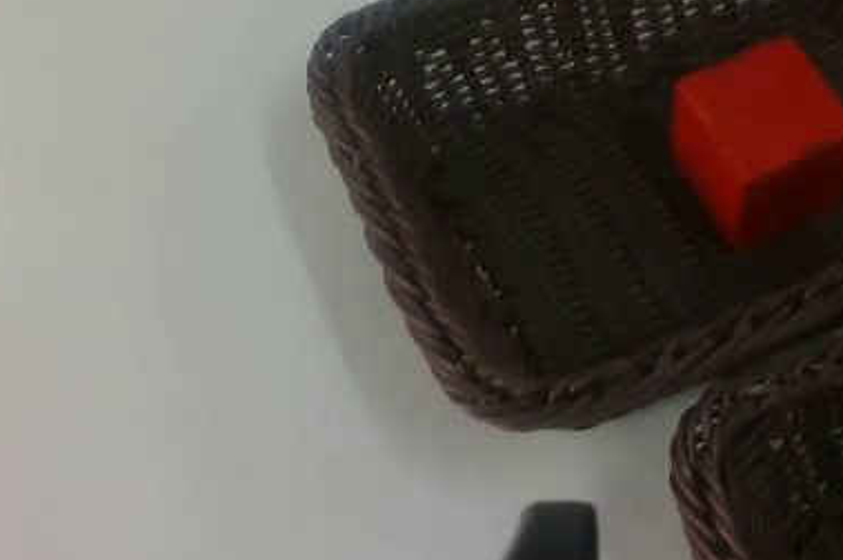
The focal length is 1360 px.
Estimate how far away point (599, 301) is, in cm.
50.4
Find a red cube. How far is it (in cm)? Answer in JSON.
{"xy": [761, 130], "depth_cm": 48.3}
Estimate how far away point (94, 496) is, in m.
0.478
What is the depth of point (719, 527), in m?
0.404
